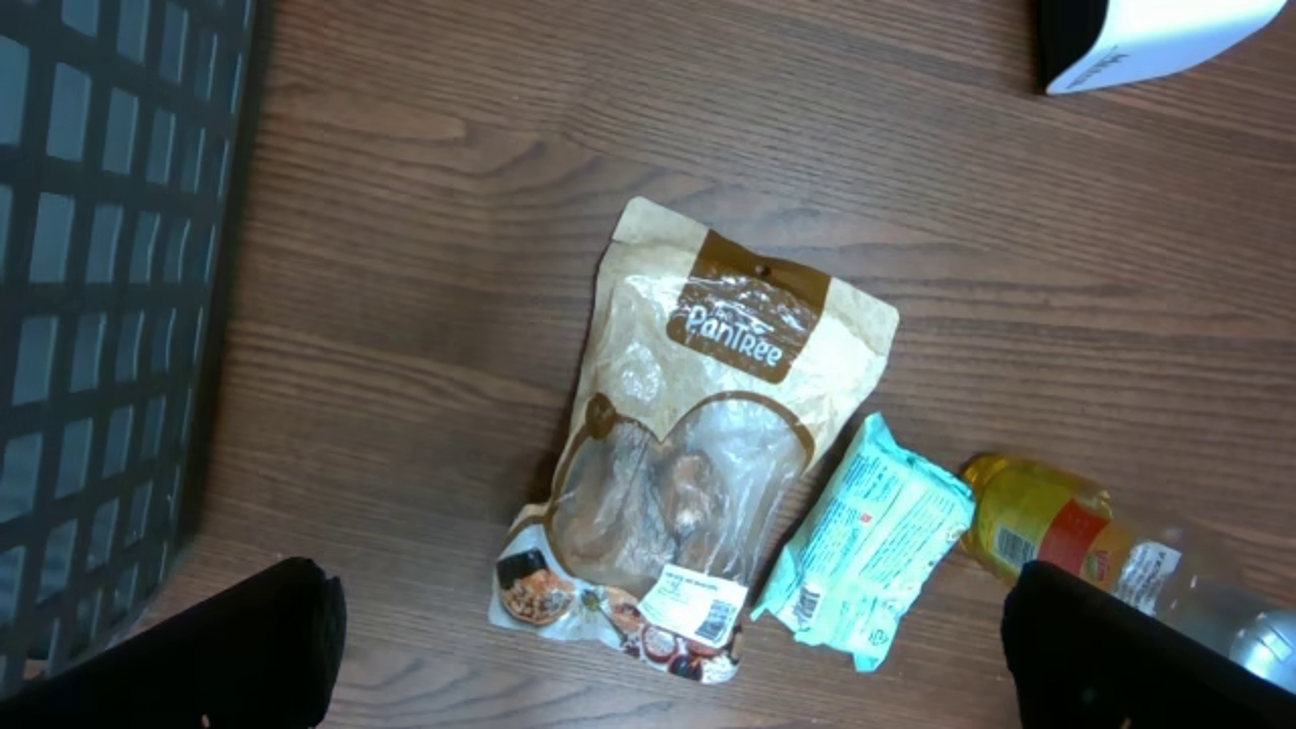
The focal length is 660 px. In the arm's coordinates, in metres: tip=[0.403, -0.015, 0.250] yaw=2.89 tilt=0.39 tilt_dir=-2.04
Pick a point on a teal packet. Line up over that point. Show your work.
Teal packet: at (887, 519)
Going straight down, the gripper lands at: (608, 399)
Error right in the image ≈ 0.143 m
Error up in the image ≈ -0.062 m
Image right, in the arm's axes = (cos(yaw), sin(yaw)) = (cos(2.89), sin(2.89)) = (-0.969, 0.249)
Image up, in the arm's axes = (-sin(yaw), cos(yaw)) = (-0.249, -0.969)
Move = error right * image right + error up * image up = 0.143 * (-0.969, 0.249) + (-0.062) * (-0.249, -0.969) = (-0.123, 0.096) m
Target = tip + move = (0.403, -0.015) + (-0.123, 0.096) = (0.280, 0.081) m
Distance to move = sqrt((-0.123)^2 + 0.096^2) = 0.156 m
Already lined up (within 0.02 m)? 0.156 >= 0.02, so no
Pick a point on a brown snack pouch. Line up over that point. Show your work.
Brown snack pouch: at (740, 343)
Going straight down, the gripper lands at: (608, 399)
Error right in the image ≈ 0.067 m
Error up in the image ≈ 0.026 m
Image right, in the arm's axes = (cos(yaw), sin(yaw)) = (cos(2.89), sin(2.89)) = (-0.969, 0.249)
Image up, in the arm's axes = (-sin(yaw), cos(yaw)) = (-0.249, -0.969)
Move = error right * image right + error up * image up = 0.067 * (-0.969, 0.249) + 0.026 * (-0.249, -0.969) = (-0.071, -0.009) m
Target = tip + move = (0.403, -0.015) + (-0.071, -0.009) = (0.332, -0.024) m
Distance to move = sqrt((-0.071)^2 + (-0.009)^2) = 0.072 m
Already lined up (within 0.02 m)? 0.072 >= 0.02, so no
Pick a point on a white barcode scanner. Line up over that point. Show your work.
White barcode scanner: at (1114, 41)
Going straight down, the gripper lands at: (608, 399)
Error right in the image ≈ 0.226 m
Error up in the image ≈ 0.166 m
Image right, in the arm's axes = (cos(yaw), sin(yaw)) = (cos(2.89), sin(2.89)) = (-0.969, 0.249)
Image up, in the arm's axes = (-sin(yaw), cos(yaw)) = (-0.249, -0.969)
Move = error right * image right + error up * image up = 0.226 * (-0.969, 0.249) + 0.166 * (-0.249, -0.969) = (-0.260, -0.105) m
Target = tip + move = (0.403, -0.015) + (-0.260, -0.105) = (0.143, -0.120) m
Distance to move = sqrt((-0.260)^2 + (-0.105)^2) = 0.280 m
Already lined up (within 0.02 m)? 0.280 >= 0.02, so no
